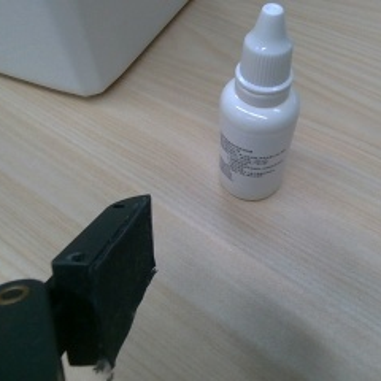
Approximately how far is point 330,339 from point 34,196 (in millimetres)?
146

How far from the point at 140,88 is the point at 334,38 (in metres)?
0.14

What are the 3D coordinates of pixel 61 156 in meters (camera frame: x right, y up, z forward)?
(-0.065, 0.018, 0.187)

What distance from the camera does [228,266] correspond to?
147 millimetres

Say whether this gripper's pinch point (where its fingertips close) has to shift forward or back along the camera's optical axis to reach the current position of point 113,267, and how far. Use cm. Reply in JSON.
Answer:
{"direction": "back", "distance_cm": 3.6}

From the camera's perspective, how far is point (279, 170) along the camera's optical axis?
150mm

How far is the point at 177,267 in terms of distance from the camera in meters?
0.15

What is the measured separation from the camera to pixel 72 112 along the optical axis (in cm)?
20.4

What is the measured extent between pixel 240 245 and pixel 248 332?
37 mm

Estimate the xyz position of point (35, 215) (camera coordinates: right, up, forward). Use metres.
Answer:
(-0.070, -0.011, 0.167)

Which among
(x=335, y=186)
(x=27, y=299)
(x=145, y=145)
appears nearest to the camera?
(x=27, y=299)

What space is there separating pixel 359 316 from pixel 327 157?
8.3 centimetres

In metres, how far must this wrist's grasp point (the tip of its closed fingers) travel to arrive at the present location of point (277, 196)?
0.06

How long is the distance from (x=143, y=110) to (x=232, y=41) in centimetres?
8.7

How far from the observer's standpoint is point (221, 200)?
166 millimetres

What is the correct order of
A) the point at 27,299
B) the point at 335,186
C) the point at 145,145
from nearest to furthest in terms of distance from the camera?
the point at 27,299 → the point at 335,186 → the point at 145,145

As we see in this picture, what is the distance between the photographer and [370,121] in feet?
0.63

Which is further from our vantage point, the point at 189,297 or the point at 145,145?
the point at 145,145

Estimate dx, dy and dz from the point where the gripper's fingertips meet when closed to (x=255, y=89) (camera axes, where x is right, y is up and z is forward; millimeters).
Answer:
(-1, 42, 8)

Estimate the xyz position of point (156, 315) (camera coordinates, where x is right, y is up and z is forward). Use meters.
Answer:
(-0.013, -0.049, 0.138)

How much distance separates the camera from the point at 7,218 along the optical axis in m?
0.17

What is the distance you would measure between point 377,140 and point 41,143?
0.598ft

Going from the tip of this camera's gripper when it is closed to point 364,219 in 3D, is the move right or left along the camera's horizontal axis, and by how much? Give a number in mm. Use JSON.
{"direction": "right", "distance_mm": 59}

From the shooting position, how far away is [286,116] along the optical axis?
12.5cm

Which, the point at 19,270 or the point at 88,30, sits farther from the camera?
the point at 88,30

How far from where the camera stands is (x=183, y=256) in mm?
151

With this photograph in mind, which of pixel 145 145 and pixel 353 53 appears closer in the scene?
pixel 145 145
